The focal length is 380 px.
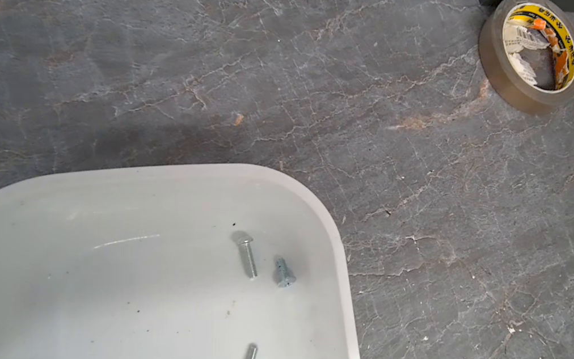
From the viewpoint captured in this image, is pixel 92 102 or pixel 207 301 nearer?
pixel 207 301

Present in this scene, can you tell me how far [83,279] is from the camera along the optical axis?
0.761 feet

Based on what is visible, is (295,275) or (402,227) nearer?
(295,275)

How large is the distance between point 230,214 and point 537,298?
23.3 cm

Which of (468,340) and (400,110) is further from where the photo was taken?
(400,110)

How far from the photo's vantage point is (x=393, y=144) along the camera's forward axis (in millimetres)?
275

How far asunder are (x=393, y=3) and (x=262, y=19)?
0.352ft

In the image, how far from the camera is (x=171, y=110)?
0.266 metres

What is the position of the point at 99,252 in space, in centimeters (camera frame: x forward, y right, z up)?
(23.6, -9.8, -3.8)

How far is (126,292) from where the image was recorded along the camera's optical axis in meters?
0.232

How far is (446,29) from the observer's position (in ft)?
1.017

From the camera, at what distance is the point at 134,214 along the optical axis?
0.216 metres

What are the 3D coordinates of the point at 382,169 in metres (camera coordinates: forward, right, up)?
(0.269, 0.070, 0.007)

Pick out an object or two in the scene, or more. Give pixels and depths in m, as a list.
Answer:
- white storage box (66, 325): 0.225 m
- dark grey desktop (182, 33): 0.281 m

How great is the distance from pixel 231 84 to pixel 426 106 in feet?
0.473

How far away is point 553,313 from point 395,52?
9.05 inches

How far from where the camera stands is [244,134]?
0.267 meters

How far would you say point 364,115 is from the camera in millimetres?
280
